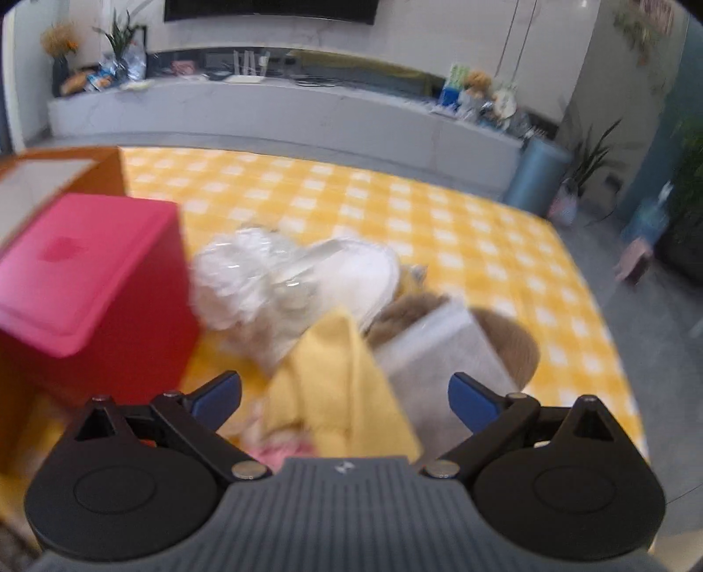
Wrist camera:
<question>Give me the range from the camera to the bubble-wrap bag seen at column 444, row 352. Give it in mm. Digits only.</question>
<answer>175</answer>
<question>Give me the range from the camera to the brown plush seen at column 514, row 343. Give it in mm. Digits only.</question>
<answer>174</answer>
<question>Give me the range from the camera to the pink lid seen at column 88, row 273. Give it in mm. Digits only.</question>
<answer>124</answer>
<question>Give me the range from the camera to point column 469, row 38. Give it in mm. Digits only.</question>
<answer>1215</answer>
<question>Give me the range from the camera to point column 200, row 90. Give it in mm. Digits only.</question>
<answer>1341</answer>
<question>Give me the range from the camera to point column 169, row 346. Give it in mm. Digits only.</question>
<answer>191</answer>
